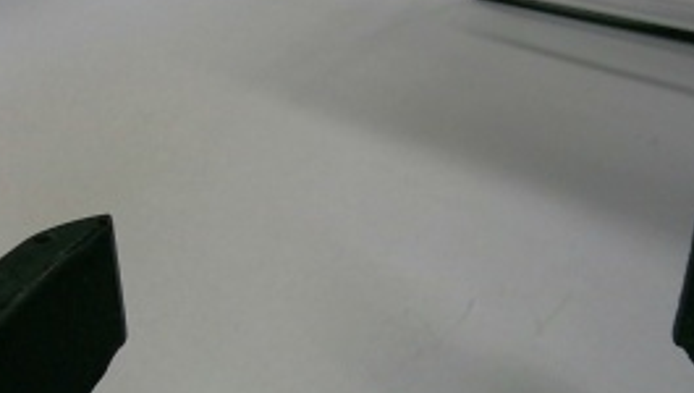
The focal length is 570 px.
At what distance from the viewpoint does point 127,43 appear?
298mm

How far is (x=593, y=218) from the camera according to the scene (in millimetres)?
164

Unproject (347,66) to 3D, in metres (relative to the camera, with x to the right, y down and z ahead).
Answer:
(0.000, -0.055, 0.239)

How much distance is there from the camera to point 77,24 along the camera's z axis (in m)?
0.327

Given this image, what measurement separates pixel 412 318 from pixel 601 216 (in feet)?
0.204

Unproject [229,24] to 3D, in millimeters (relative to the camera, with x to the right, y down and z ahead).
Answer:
(-59, -87, 286)

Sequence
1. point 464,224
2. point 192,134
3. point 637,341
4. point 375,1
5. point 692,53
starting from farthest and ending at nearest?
1. point 375,1
2. point 192,134
3. point 692,53
4. point 464,224
5. point 637,341

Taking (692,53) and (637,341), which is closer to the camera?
(637,341)

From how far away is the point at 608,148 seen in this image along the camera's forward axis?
0.587 feet

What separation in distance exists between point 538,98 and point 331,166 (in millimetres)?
77

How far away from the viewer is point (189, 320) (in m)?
0.171

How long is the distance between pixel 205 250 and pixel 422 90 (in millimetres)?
100

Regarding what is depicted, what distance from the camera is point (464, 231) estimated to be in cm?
17.0

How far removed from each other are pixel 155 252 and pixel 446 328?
102 mm

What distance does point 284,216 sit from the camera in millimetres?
191

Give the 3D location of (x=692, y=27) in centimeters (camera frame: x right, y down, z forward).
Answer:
(12.7, -6.2, 20.8)

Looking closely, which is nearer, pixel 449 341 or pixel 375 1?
pixel 449 341

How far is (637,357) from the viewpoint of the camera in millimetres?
135

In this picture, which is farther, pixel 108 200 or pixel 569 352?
pixel 108 200

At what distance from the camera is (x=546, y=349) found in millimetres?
142

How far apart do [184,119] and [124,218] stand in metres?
0.054

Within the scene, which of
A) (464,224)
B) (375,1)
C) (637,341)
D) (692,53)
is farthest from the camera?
(375,1)

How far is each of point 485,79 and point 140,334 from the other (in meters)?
0.149
